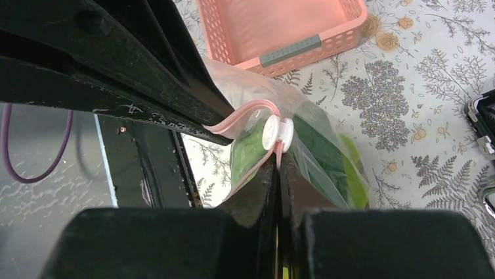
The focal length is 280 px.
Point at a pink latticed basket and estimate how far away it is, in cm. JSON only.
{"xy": [276, 9], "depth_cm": 47.0}
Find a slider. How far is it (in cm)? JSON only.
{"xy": [277, 133], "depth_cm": 12.4}
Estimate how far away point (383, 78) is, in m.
0.40
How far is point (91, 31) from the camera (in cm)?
8.9
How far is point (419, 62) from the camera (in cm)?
39.7
